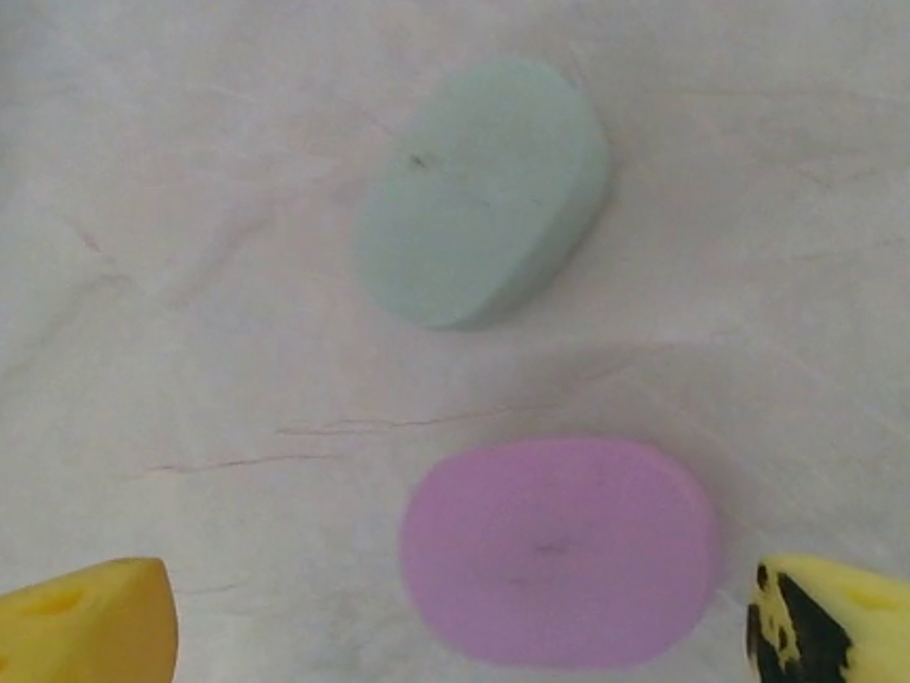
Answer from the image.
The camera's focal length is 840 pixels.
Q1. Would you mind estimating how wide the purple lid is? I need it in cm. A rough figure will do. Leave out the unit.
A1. 4

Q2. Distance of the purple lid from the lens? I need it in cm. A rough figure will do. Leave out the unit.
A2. 15

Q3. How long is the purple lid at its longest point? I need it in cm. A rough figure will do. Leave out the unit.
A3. 6

